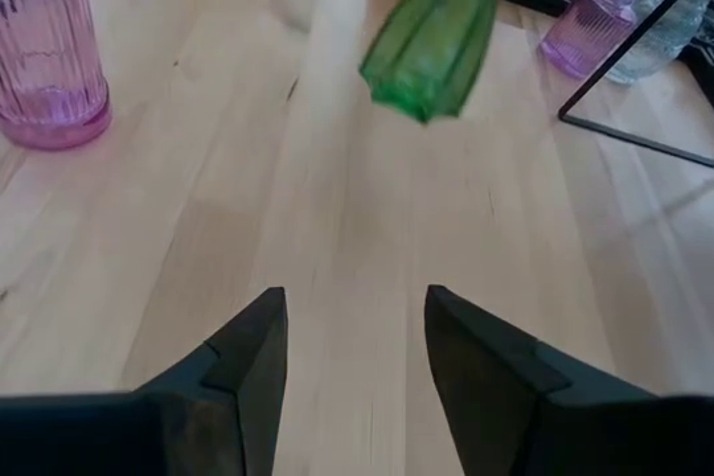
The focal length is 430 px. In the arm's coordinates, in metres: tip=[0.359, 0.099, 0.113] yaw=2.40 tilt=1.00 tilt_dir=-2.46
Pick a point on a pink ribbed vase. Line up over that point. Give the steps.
Pink ribbed vase: pixel (27, 37)
Going straight down, the gripper lands at: (276, 419)
Gap right in the picture ~ -0.139 m
Gap up in the picture ~ 0.146 m
Picture right, in the arm's axes = (cos(yaw), sin(yaw)) = (cos(2.40), sin(2.40)) = (-0.737, 0.675)
Picture up, in the arm's axes = (-sin(yaw), cos(yaw)) = (-0.675, -0.737)
Move = gap right * picture right + gap up * picture up = -0.139 * (-0.737, 0.675) + 0.146 * (-0.675, -0.737) = (0.004, -0.201) m
Goal = tip + move = (0.359, 0.099) + (0.004, -0.201) = (0.363, -0.102) m
Length of the move = sqrt(0.004**2 + (-0.201)**2) = 0.201 m
Lined up before the move (within 0.02 m)? 0.201 >= 0.02, so no
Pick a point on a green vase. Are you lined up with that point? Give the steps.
Green vase: pixel (423, 60)
Going straight down, the gripper lands at: (276, 419)
Gap right in the picture ~ 0.054 m
Gap up in the picture ~ 0.156 m
Picture right, in the arm's axes = (cos(yaw), sin(yaw)) = (cos(2.40), sin(2.40)) = (-0.737, 0.675)
Picture up, in the arm's axes = (-sin(yaw), cos(yaw)) = (-0.675, -0.737)
Move = gap right * picture right + gap up * picture up = 0.054 * (-0.737, 0.675) + 0.156 * (-0.675, -0.737) = (-0.145, -0.079) m
Goal = tip + move = (0.359, 0.099) + (-0.145, -0.079) = (0.214, 0.020) m
Length of the move = sqrt((-0.145)**2 + (-0.079)**2) = 0.165 m
Lined up (within 0.02 m)? 0.165 >= 0.02, so no
